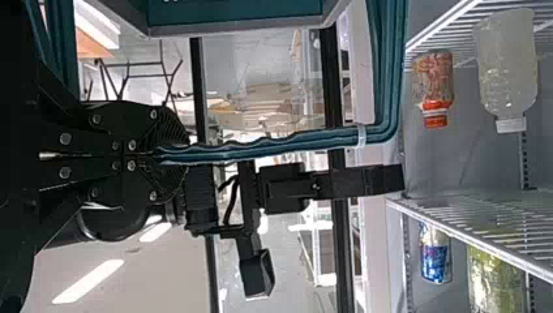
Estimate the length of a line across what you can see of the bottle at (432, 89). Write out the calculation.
Physical size ≈ 13.0 cm
Edges: (431, 51), (435, 128)
Size in pixels = sqrt((435 - 431)^2 + (128 - 51)^2) = 77 px
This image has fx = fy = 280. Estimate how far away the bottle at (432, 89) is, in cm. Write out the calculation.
Depth = focal length * physical size / size in pixels = 280 * 13.0 / 77 = 47.3 cm
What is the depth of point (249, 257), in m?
0.331
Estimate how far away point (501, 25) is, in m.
0.354
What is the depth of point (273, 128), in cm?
94.0
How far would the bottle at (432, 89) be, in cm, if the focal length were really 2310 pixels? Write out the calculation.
Depth = focal length * physical size / size in pixels = 2310 * 13.0 / 77 = 390.0 cm
